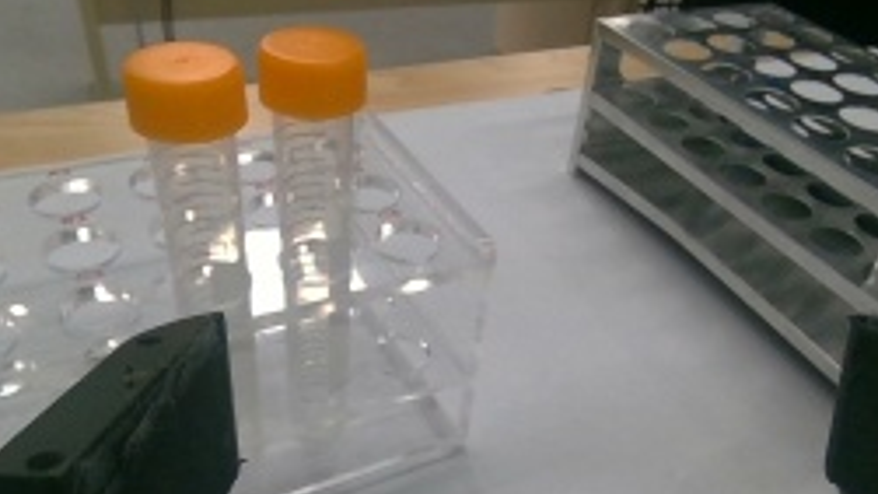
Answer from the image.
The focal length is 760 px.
For the orange cap at <183, 75>, the width is 1.9 cm.
